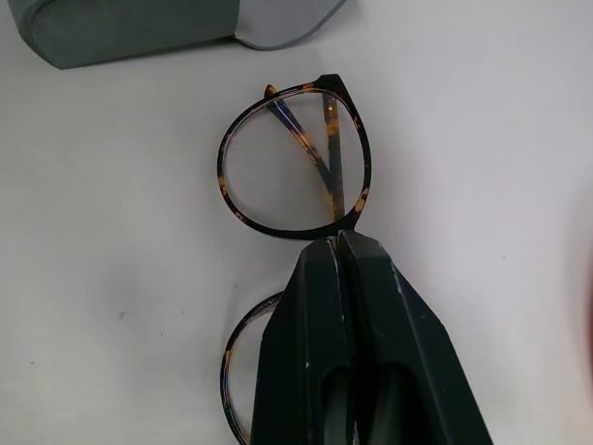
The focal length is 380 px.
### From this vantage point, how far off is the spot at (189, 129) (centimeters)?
around 12.0 cm

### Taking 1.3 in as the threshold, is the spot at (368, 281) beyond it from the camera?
yes

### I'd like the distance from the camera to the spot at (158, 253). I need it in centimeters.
around 10.8 cm

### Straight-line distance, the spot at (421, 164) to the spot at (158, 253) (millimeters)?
around 98 mm

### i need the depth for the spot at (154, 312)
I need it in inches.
around 4.1 in

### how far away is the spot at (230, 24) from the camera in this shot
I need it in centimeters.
around 12.7 cm

